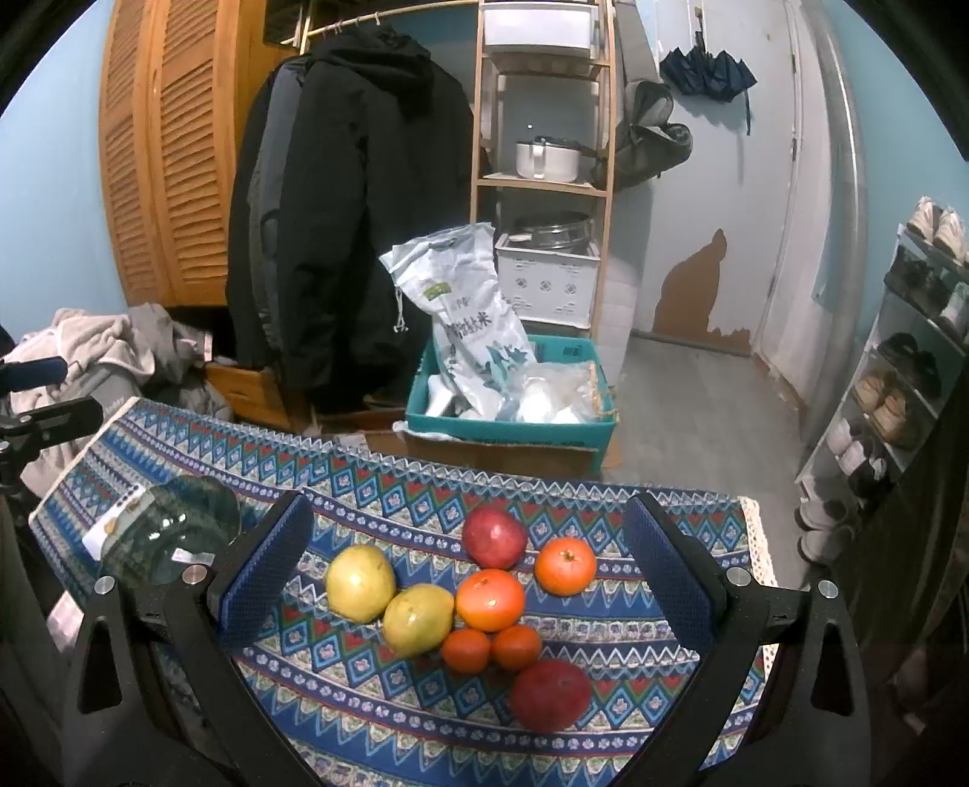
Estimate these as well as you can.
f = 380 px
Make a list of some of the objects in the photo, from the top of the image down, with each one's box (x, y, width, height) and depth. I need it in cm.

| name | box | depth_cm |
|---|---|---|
| black jacket | [278, 25, 194, 384] | 56.6 |
| white electric pot | [516, 137, 68, 46] | 66.9 |
| white plastic bag | [380, 223, 155, 197] | 63.7 |
| white storage basket | [496, 234, 104, 95] | 76.5 |
| teal plastic bin | [406, 335, 210, 137] | 58.9 |
| orange fruit | [534, 537, 63, 59] | 32.9 |
| yellow pear | [325, 545, 71, 79] | 30.1 |
| orange fruit | [455, 569, 70, 63] | 30.0 |
| yellow pear | [382, 584, 72, 74] | 27.7 |
| orange fruit | [491, 625, 51, 46] | 27.2 |
| orange fruit | [441, 628, 50, 46] | 26.9 |

